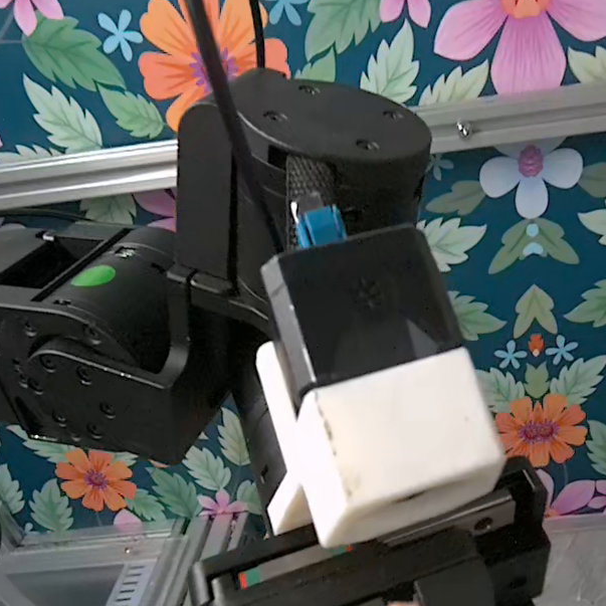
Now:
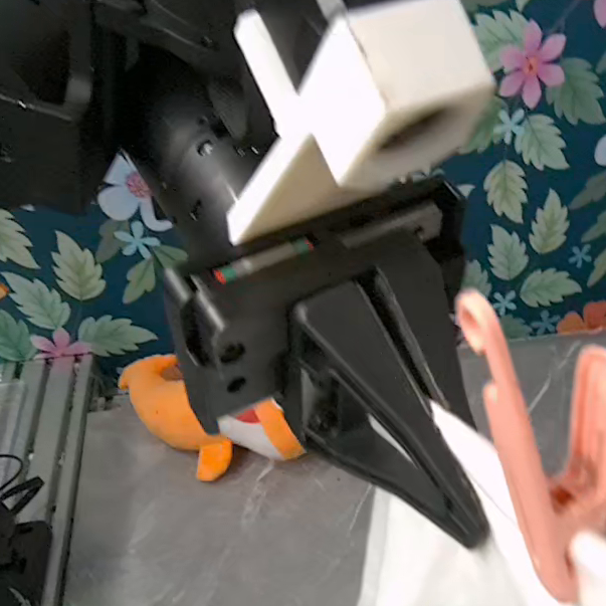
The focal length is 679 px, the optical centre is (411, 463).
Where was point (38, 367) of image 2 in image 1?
[202, 523]
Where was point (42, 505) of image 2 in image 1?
out of view
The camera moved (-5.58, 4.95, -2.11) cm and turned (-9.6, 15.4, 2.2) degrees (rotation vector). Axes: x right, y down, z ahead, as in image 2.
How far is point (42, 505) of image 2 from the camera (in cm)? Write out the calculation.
Same point in image 1: out of view, so can't triangulate
Estimated depth ≈ 63.0 cm
